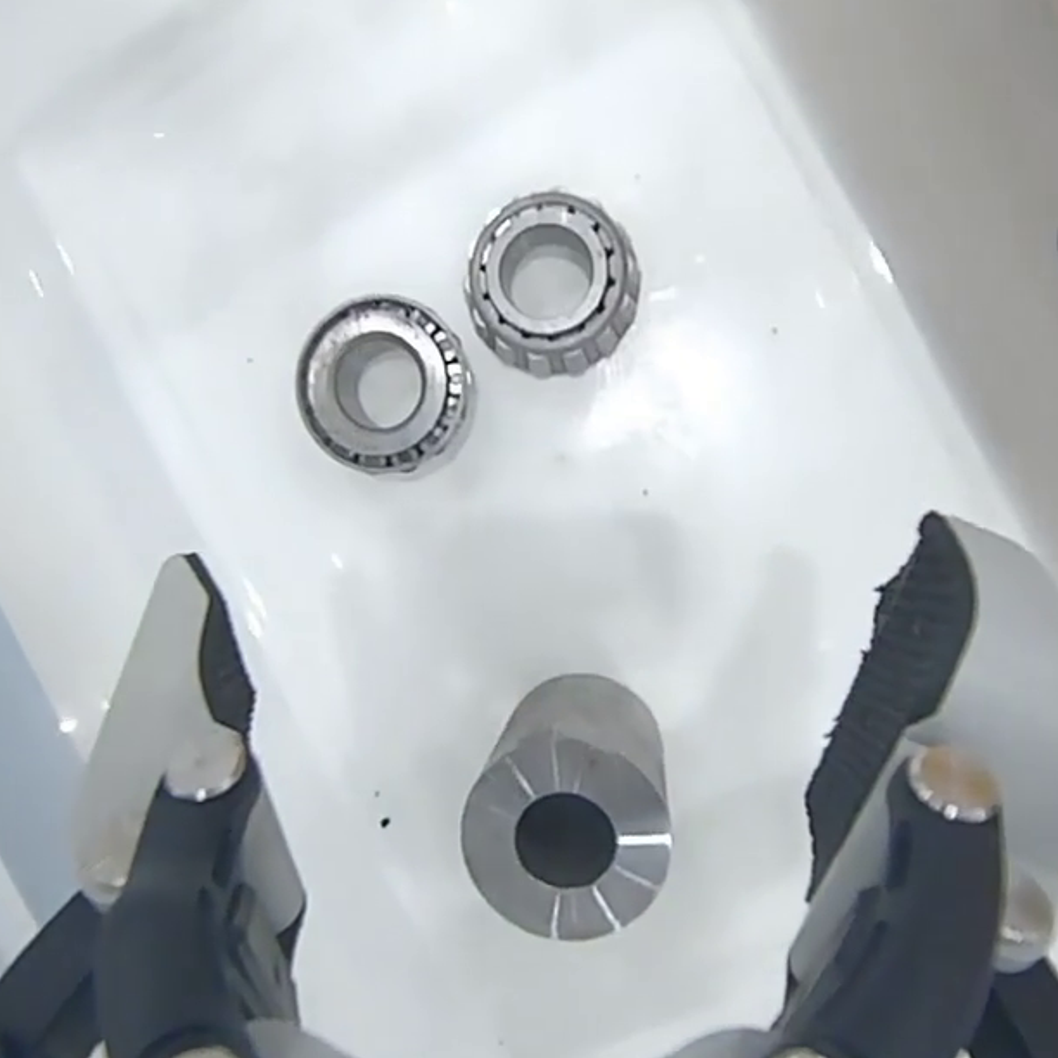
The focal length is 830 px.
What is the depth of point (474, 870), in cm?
14.9
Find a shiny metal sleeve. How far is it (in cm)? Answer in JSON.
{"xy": [573, 811], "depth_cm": 14.8}
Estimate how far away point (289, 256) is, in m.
0.195
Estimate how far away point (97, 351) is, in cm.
20.3
